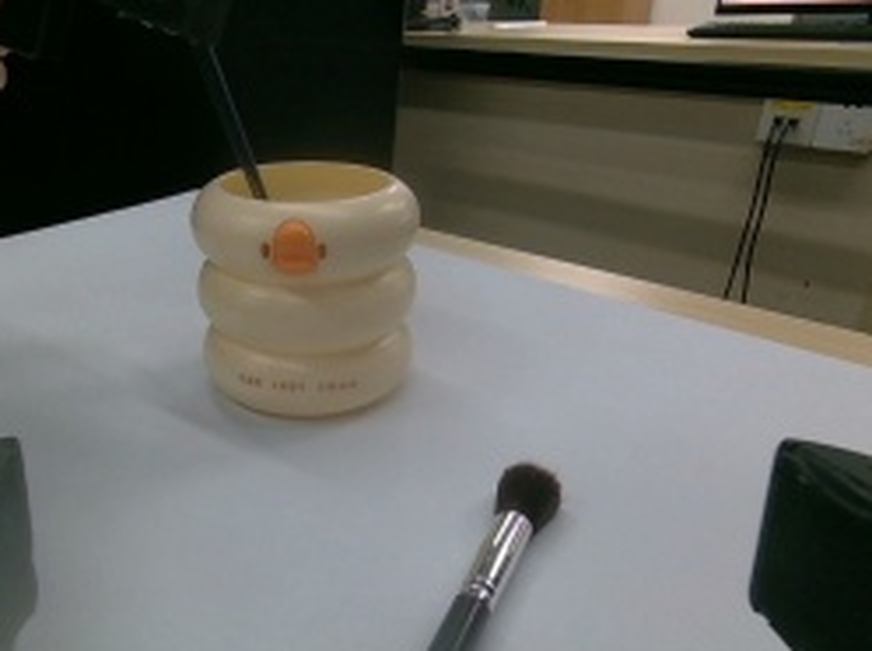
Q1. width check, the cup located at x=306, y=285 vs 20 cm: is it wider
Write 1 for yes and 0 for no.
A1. 0

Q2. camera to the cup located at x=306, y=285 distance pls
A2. 31.7 cm

